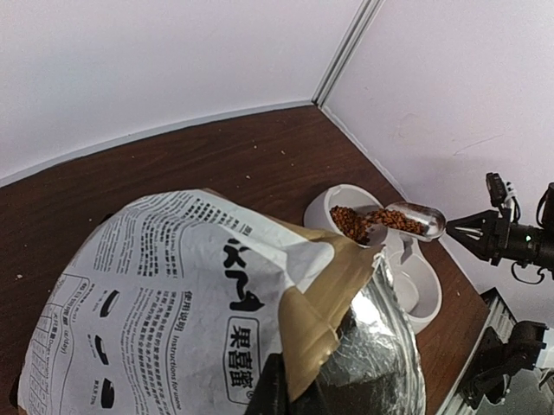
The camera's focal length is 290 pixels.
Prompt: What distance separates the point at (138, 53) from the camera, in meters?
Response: 0.376

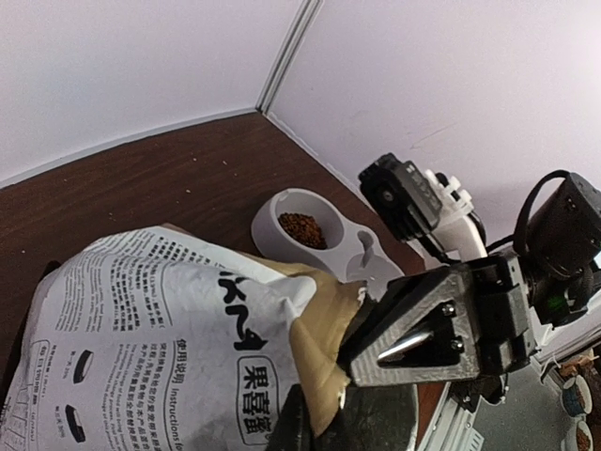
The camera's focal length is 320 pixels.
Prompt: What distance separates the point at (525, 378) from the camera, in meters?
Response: 0.563

